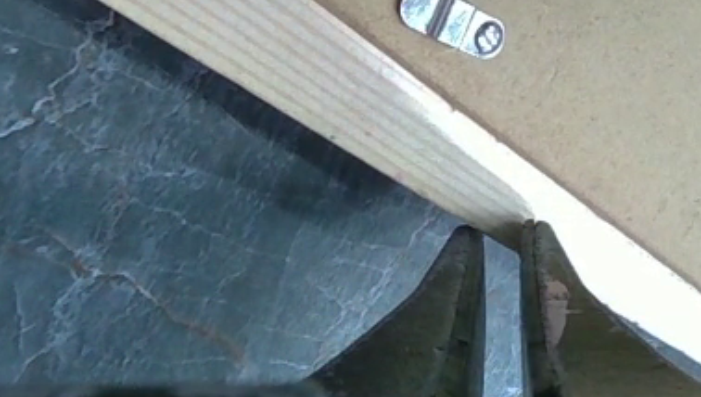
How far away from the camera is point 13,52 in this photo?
11.6 cm

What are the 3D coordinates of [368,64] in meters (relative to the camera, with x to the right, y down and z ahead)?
(0.003, -0.020, 0.117)

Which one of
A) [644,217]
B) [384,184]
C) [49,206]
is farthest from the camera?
[644,217]

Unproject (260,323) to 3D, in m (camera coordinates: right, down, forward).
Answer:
(-0.015, 0.022, 0.151)

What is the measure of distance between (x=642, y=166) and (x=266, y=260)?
0.277 feet

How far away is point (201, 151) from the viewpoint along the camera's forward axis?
13.3 centimetres

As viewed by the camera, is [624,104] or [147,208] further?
[624,104]

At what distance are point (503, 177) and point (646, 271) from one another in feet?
0.187

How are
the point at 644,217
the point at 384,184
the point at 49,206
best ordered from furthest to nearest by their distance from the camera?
the point at 644,217 > the point at 384,184 > the point at 49,206

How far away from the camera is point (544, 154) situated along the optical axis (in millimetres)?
155

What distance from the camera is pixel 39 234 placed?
12.7 cm

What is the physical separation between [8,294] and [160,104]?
0.034 meters

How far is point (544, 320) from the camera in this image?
0.309ft

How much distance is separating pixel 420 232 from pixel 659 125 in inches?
2.32

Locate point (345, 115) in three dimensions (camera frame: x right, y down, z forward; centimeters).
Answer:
(0.0, -1.2, 11.9)

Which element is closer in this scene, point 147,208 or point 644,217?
point 147,208

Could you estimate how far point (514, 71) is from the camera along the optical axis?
5.67 inches

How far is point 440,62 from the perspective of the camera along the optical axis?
0.445 feet

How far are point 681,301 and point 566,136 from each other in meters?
0.060

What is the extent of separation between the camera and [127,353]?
0.461 ft

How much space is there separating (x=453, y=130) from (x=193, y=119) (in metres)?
0.040

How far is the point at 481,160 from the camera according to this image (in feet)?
0.440
